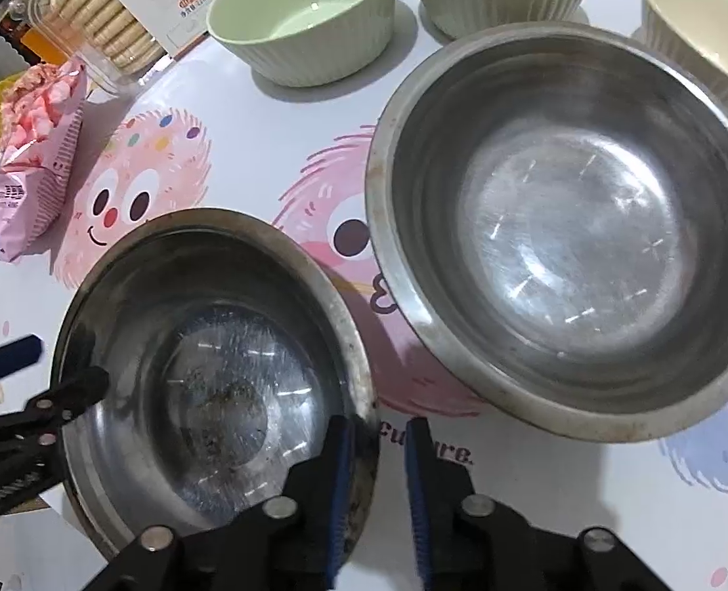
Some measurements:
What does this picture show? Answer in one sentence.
Black gripper fingers reach over a white surface printed with cartoon faces, where metal bowls sit near some pale bowls and packaged food.
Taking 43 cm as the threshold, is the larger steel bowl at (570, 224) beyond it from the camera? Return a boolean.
False
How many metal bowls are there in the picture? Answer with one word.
Two
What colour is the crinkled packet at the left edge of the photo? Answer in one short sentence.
The packet is pink.
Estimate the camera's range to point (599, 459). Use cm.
Roughly 15.0 cm.
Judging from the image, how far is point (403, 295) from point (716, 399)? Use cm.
They're about 12.4 cm apart.
